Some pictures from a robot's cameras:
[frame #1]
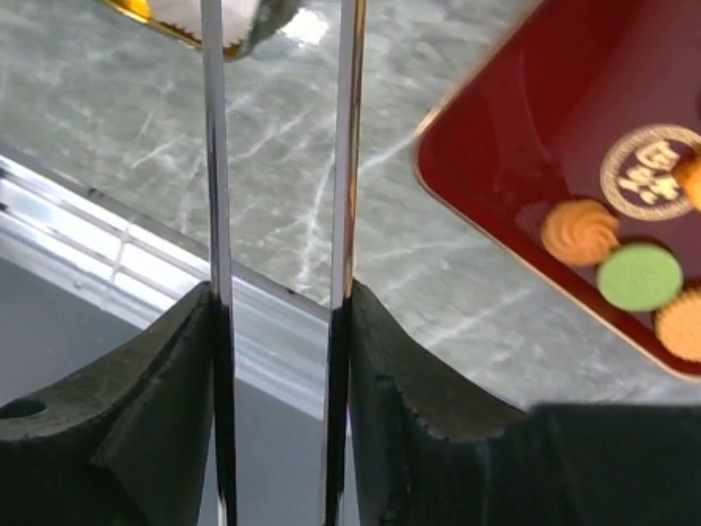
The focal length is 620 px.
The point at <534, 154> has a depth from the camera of 35.2 cm.
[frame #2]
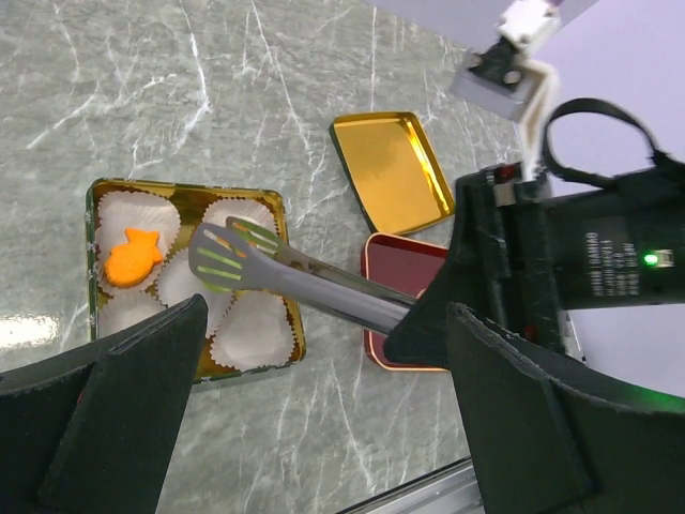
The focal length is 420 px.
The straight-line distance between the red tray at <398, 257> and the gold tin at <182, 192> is 28.5 cm.
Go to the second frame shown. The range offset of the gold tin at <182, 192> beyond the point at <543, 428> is 30.3 cm.
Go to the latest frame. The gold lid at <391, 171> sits 59.7 cm from the camera.
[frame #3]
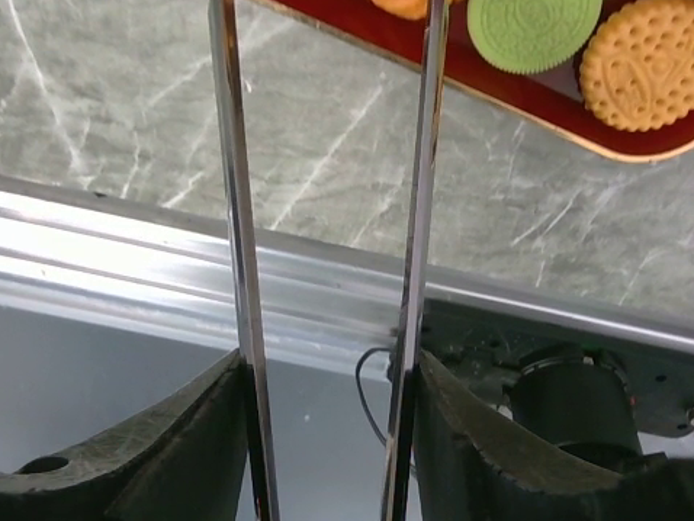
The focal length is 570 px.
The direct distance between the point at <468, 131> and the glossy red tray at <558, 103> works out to 3.7 cm.
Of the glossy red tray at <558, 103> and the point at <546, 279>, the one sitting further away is the point at <546, 279>.
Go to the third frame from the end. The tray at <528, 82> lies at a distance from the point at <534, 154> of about 4.2 cm.
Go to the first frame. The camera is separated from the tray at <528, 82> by 33.1 cm.
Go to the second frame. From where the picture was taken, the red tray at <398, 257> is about 55.2 cm away.
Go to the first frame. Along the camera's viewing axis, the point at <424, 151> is 35.4 cm out.
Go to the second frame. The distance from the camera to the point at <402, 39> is 71.2 cm.
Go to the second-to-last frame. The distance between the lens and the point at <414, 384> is 51.3 cm.
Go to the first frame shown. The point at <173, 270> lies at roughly 44.5 cm from the camera.
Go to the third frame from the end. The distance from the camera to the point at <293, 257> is 42.1 cm.
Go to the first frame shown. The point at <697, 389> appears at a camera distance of 42.1 cm.
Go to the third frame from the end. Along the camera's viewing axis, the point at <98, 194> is 42.3 cm out.
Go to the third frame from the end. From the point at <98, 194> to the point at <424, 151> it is 23.2 cm.
